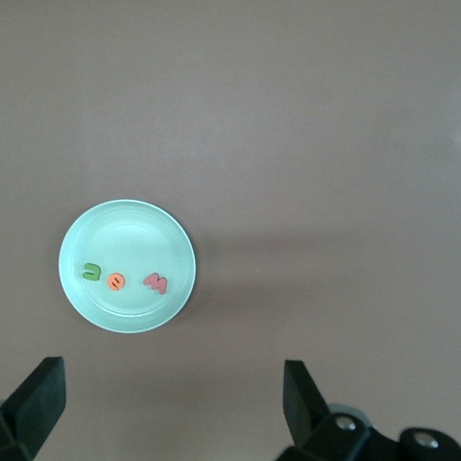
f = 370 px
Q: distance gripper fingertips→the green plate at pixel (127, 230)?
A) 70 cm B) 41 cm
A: B
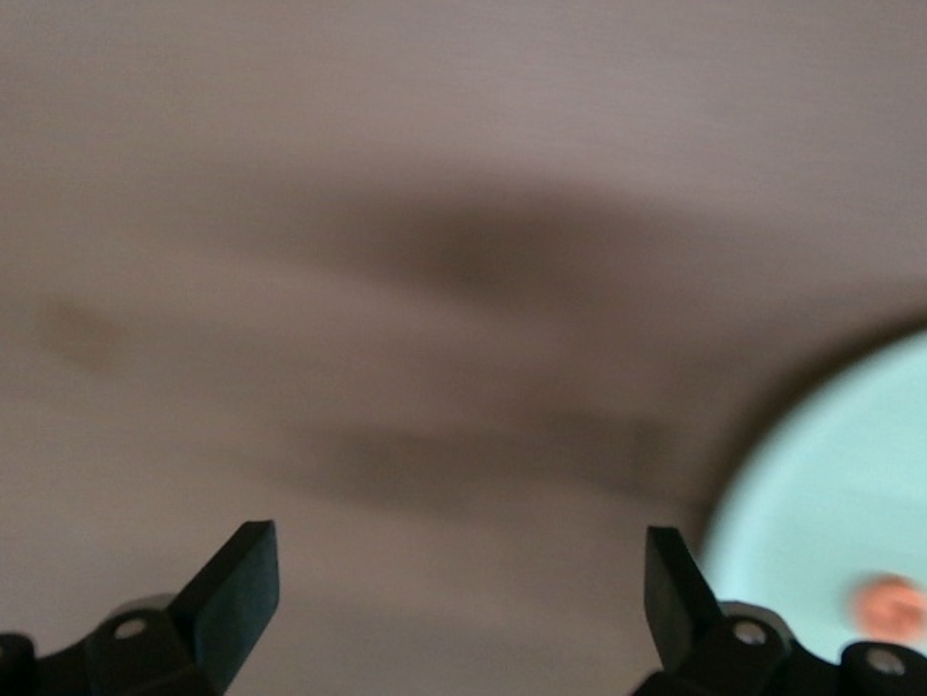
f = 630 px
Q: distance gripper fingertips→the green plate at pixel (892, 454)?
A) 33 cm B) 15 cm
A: B
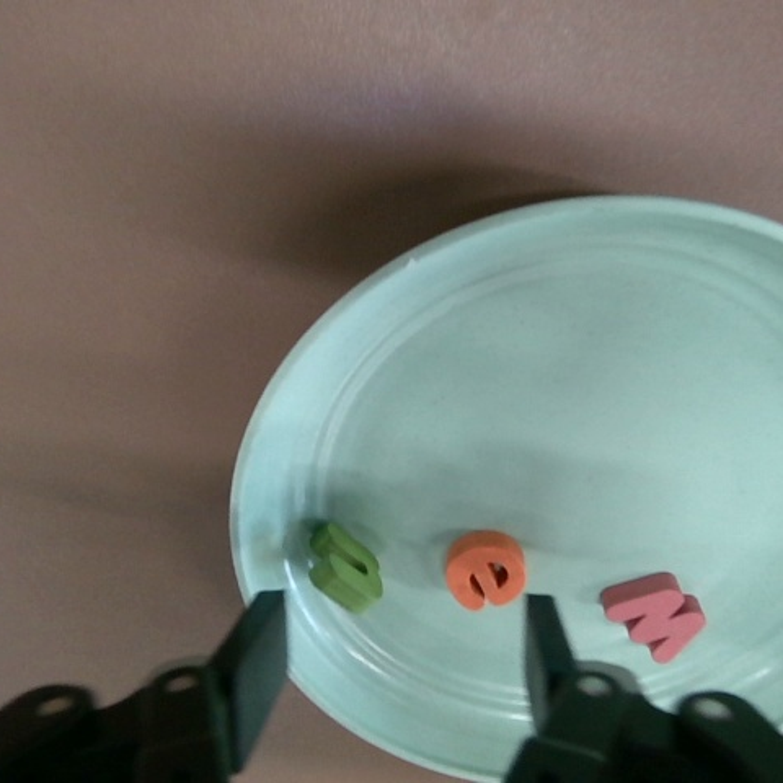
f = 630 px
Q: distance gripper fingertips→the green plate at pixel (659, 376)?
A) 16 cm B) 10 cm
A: B
